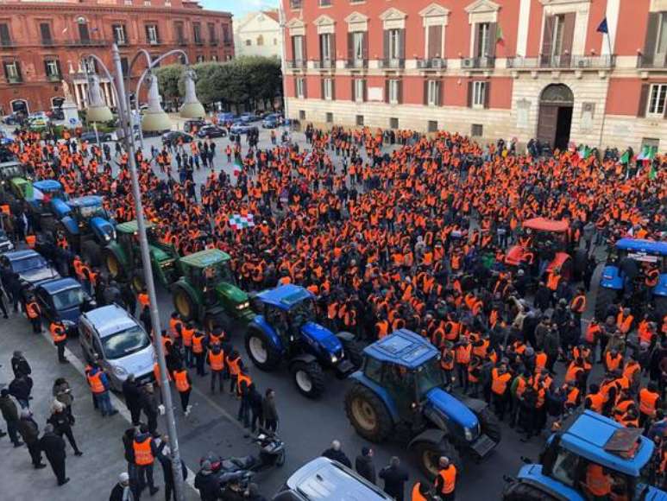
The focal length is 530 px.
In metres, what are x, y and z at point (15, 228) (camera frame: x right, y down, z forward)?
(-12.60, -0.87, 20.86)

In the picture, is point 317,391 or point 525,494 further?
point 317,391

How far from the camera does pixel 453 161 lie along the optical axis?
28.1m

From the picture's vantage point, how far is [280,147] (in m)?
33.3

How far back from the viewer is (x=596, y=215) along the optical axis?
18.8 m

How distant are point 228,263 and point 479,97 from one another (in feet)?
91.1

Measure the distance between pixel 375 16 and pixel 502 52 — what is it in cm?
1114

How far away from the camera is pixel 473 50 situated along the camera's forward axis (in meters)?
35.3

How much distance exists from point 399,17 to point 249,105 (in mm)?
25650

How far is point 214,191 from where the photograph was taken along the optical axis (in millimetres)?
23199

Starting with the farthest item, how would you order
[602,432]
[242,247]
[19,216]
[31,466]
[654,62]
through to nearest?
1. [654,62]
2. [19,216]
3. [242,247]
4. [31,466]
5. [602,432]

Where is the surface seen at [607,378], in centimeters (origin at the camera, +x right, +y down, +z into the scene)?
(490, 230, 946)

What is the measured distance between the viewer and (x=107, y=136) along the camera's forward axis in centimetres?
4027

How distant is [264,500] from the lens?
24.5ft

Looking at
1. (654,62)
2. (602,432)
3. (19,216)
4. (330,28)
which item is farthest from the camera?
(330,28)

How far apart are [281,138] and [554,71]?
2069cm

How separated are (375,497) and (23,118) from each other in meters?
55.8

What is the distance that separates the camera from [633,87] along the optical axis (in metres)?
29.0

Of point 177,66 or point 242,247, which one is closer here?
point 242,247

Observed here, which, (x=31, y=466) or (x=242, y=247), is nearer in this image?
(x=31, y=466)

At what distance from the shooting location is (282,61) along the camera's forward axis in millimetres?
48496

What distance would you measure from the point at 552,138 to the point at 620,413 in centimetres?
2799

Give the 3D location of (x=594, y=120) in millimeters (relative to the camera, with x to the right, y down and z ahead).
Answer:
(15276, -7588, 30825)
